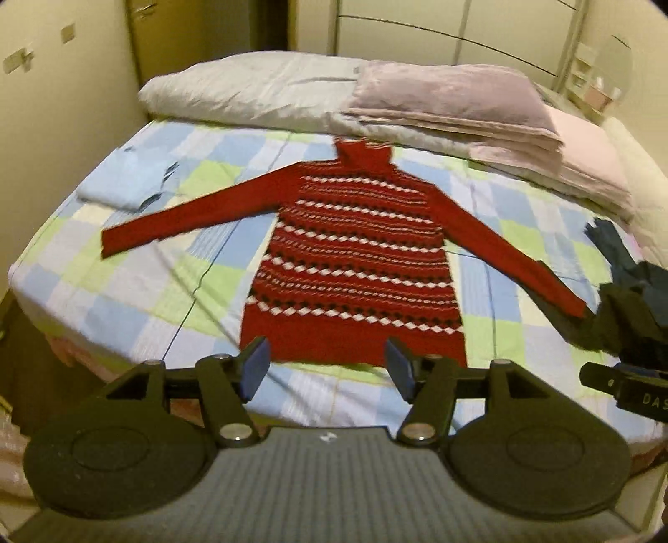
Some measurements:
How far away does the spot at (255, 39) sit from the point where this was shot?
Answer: 270 centimeters.
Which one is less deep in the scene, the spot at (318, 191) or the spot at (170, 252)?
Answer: That's the spot at (170, 252).
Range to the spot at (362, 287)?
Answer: I'd say 58 centimeters.
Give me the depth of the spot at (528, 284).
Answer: 63 centimeters from the camera.
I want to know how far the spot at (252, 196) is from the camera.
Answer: Maybe 73 centimeters.
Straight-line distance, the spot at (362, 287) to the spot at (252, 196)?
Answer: Looks like 35 centimeters.
